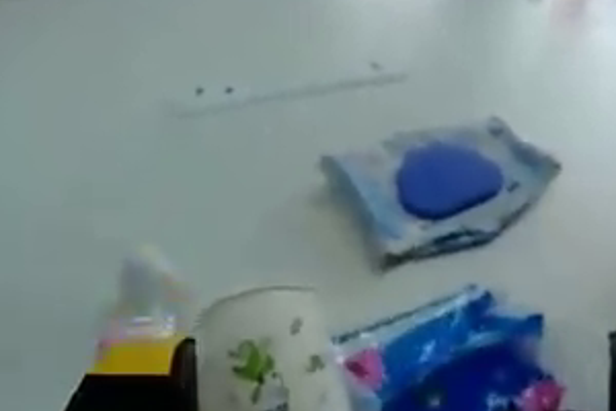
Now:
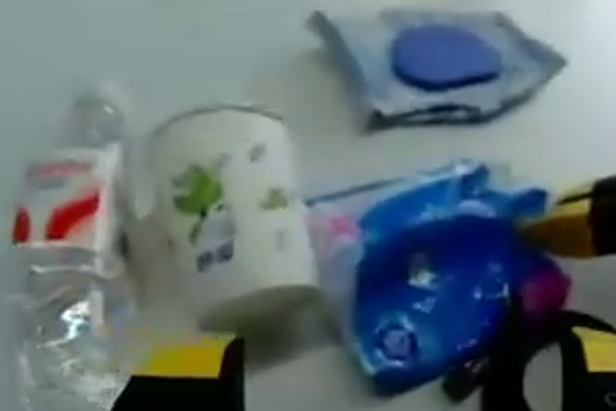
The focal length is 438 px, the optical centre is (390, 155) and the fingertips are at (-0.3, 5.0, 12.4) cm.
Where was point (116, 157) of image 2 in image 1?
[172, 325]
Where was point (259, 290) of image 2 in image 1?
out of view
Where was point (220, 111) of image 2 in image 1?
[264, 292]
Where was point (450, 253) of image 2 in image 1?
[459, 378]
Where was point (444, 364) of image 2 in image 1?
out of view
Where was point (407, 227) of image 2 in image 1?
[423, 361]
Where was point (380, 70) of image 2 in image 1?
[389, 207]
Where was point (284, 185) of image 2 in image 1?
[320, 351]
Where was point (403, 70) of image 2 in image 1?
[409, 203]
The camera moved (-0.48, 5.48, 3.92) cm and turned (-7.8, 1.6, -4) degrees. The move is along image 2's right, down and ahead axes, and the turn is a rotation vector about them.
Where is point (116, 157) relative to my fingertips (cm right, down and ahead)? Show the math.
Match in image 1: (172, 325)
Lens distortion: too large to triangulate
Estimated depth ≈ 16.2 cm
Right of the camera ≈ -11.8 cm
Down from the camera ≈ 0.1 cm
From the fingertips = (right, down, depth) - fingertips = (-11.8, 0.1, 16.2) - (-0.3, 5.0, 12.4) = (-11.5, -4.9, 3.8) cm
Between the fingers? no
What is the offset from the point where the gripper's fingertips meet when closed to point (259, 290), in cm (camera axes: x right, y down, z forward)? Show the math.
Match in image 1: out of view, so can't triangulate
Estimated depth ≈ 14.3 cm
Right of the camera ≈ -4.6 cm
Down from the camera ≈ 4.7 cm
From the fingertips = (right, down, depth) - fingertips = (-4.6, 4.7, 14.3) - (-0.3, 5.0, 12.4) = (-4.3, -0.3, 1.9) cm
Between the fingers? no
